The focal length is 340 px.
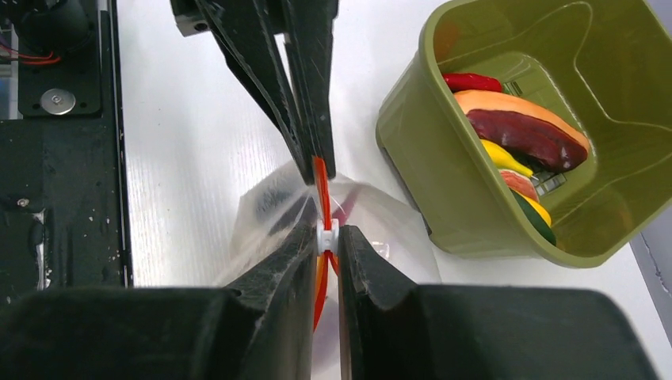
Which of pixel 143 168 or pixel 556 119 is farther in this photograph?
pixel 556 119

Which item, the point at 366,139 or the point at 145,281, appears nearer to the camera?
the point at 145,281

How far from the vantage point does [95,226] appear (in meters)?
0.330

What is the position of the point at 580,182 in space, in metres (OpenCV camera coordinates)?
(0.372, -0.009, 0.510)

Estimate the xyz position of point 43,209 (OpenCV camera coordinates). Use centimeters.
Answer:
(-27.5, 2.0, 32.0)

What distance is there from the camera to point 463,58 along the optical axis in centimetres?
48.0

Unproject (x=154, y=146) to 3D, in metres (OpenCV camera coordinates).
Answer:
(-0.194, -0.045, 0.369)

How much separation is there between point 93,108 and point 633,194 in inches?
24.13

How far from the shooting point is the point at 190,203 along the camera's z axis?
0.363m

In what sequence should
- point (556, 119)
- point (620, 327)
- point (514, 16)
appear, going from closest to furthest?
point (620, 327), point (514, 16), point (556, 119)

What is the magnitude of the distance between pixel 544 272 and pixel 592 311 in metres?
0.530

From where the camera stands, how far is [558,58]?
1.762 feet

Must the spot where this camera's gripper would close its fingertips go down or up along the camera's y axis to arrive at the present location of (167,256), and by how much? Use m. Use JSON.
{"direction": "down", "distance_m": 0.050}

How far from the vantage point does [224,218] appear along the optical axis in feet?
1.212

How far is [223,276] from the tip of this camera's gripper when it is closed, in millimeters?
241

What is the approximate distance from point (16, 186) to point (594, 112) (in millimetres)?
746

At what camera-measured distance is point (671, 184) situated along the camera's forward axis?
1.222ft

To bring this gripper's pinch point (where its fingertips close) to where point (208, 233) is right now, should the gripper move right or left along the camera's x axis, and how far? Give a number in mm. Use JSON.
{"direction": "left", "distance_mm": 129}

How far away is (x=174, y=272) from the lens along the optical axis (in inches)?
13.41

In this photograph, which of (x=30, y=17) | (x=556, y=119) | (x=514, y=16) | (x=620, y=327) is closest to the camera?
(x=620, y=327)

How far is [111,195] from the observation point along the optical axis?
0.342m

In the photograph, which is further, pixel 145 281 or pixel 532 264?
pixel 532 264

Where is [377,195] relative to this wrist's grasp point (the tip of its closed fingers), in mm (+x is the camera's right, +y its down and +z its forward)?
(58, -9, 282)

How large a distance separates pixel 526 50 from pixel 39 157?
67.0cm

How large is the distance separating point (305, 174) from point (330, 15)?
62 mm

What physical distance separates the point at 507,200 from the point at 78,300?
295 mm

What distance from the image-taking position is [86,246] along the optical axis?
32.3cm
